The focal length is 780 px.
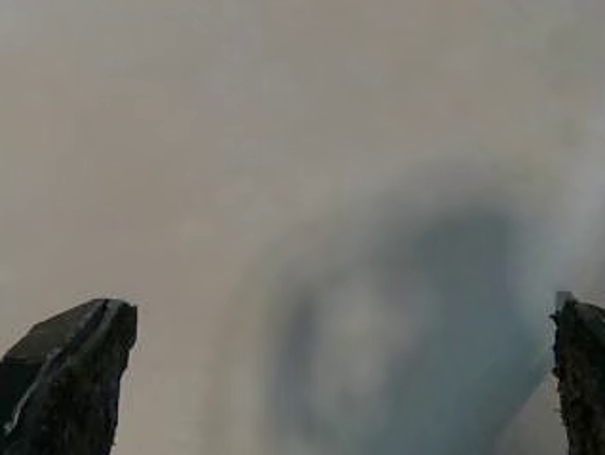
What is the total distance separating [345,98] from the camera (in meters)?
0.372

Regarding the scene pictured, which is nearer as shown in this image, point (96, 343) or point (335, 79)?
point (96, 343)

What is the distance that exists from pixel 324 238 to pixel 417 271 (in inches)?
1.64

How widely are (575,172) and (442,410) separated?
0.125 metres

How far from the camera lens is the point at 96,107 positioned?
13.84 inches

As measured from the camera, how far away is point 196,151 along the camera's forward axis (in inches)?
13.79

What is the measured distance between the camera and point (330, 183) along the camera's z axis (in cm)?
35.2

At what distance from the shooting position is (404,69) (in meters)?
0.379

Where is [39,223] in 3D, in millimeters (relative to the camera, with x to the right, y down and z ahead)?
(-112, -1, 321)

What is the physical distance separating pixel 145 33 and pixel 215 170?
0.083 metres

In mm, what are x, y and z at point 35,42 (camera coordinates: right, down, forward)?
(-129, -89, 361)

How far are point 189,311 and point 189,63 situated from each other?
0.126 metres

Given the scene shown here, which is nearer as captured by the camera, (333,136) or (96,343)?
(96,343)

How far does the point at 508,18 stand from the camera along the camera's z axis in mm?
388

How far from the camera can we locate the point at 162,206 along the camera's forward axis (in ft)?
1.098

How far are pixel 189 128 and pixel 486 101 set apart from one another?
14.0cm

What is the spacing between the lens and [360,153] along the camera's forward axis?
1.181ft

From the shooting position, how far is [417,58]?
38.2cm

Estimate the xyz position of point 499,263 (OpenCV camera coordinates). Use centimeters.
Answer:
(8.3, 1.5, 34.1)

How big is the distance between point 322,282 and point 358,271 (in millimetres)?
17
